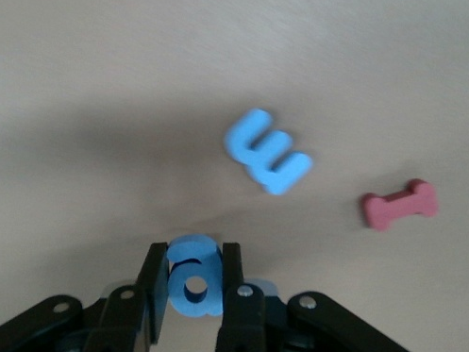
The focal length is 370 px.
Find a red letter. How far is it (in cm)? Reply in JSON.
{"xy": [398, 203], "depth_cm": 16.9}
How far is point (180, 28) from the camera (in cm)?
16.0
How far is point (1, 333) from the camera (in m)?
0.097
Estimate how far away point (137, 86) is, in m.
0.163
